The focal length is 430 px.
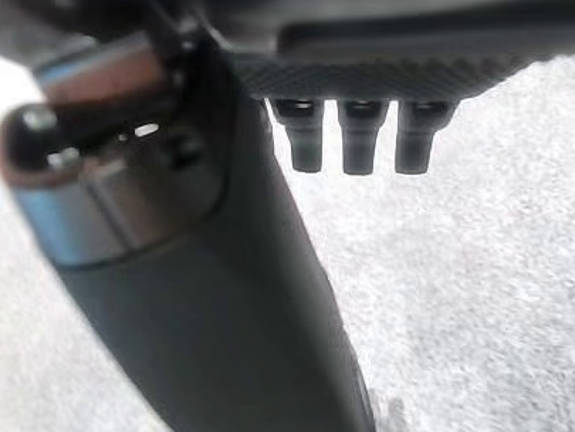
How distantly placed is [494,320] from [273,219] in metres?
0.421

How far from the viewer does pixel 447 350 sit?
42.7cm

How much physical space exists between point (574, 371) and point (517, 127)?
0.258 m

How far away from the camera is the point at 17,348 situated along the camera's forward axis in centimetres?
71.6

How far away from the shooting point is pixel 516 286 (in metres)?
0.414

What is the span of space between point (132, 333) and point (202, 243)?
1.8cm

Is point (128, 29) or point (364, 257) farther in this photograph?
point (364, 257)

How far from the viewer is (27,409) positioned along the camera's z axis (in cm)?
66.7

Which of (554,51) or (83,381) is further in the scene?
(83,381)

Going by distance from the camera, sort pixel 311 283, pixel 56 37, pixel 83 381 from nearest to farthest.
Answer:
pixel 56 37 < pixel 311 283 < pixel 83 381

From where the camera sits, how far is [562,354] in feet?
1.250

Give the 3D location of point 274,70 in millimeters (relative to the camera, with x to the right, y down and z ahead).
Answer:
(-2, -24, 70)

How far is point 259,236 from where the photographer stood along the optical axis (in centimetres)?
6.3

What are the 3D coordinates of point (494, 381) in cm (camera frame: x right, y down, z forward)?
(20.0, 15.9, 40.2)

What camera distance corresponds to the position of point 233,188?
59mm

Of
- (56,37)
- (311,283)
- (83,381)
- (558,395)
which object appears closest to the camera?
(56,37)

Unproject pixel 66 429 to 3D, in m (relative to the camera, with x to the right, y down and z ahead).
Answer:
(-0.299, 0.289, 0.623)

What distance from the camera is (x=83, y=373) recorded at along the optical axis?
0.642 meters

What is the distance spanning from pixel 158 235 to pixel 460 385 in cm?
43.6

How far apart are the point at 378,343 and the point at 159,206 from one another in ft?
1.464

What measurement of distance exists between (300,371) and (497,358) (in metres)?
0.404

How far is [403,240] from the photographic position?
18.90 inches

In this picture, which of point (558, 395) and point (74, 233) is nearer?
point (74, 233)
